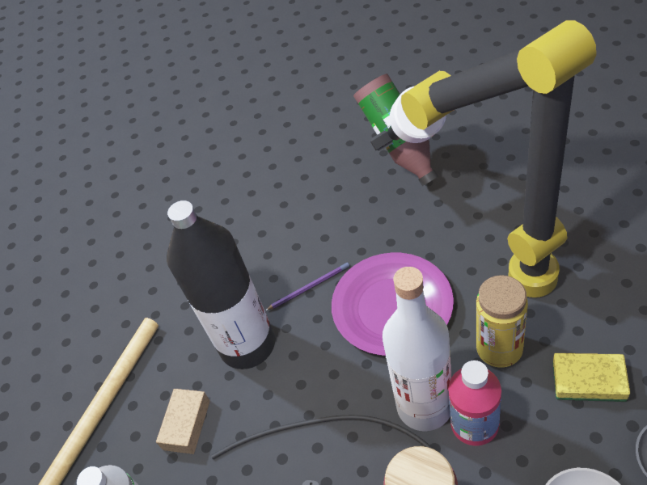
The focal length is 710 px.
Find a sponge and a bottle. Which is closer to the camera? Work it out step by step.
Sponge: at (590, 377), depth ≈ 92.4 cm
Bottle: at (417, 356), depth ≈ 79.2 cm
Depths: 79.2 < 92.4
Closer: bottle
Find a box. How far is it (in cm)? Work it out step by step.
Location: (183, 421)
Edges: (174, 451), (192, 391)
Size in the image = √((192 − 174)² + (451 − 391)²) = 63 px
True size ≈ 8.4 cm
Depth = focal length × true size ÷ size in the image = 710 × 8.4 ÷ 63 = 94.7 cm
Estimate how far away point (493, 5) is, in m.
1.48
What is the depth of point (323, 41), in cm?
149.8
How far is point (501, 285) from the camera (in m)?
0.90
